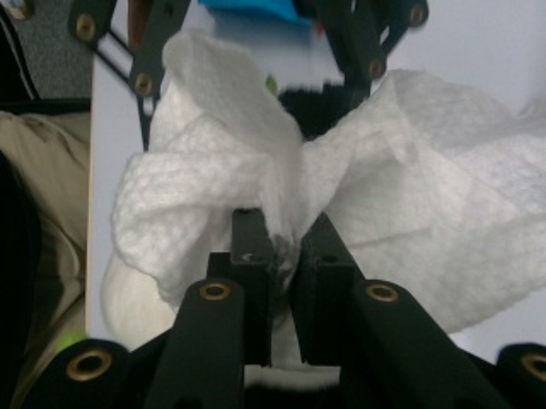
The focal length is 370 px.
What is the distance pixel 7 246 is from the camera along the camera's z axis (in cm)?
29.5

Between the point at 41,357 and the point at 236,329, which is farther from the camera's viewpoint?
the point at 41,357

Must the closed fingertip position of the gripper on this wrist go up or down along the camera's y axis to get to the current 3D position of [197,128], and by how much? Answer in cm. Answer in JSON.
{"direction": "up", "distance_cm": 2.6}

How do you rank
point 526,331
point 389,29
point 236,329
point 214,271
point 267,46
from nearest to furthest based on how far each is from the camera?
point 236,329
point 214,271
point 389,29
point 526,331
point 267,46

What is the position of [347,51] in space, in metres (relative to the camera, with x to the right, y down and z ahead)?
(0.027, -0.056, 0.139)

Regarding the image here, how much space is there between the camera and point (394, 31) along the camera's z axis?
0.476 feet

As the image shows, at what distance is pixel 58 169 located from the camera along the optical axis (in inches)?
13.38

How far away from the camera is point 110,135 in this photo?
0.260 m

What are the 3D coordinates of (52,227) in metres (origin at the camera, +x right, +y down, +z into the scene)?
(-0.216, 0.023, 0.343)

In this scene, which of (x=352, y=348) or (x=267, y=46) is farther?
(x=267, y=46)

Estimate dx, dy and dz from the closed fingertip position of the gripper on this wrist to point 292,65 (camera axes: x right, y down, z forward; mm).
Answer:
(17, -116, 182)

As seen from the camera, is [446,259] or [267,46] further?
[267,46]

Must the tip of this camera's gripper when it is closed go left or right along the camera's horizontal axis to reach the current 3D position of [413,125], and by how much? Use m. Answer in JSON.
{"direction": "right", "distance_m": 0.038}

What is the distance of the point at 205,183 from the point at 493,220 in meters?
0.072

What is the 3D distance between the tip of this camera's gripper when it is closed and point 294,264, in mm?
23

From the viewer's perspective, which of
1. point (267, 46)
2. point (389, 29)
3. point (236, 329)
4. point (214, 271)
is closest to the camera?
point (236, 329)

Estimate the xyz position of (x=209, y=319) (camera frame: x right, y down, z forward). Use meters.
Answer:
(-0.011, 0.020, 0.062)

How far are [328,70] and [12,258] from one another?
306 mm

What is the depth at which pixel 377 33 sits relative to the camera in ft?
0.464

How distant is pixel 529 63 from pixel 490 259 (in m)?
0.306

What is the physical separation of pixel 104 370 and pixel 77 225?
0.342m

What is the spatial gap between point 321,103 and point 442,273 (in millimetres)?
81

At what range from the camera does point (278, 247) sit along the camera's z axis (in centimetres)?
9.3

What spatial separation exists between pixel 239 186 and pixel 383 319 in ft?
0.152

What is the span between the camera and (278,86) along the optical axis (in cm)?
28.8

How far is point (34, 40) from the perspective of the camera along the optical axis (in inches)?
40.77

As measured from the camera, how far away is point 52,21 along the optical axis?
1.060 m
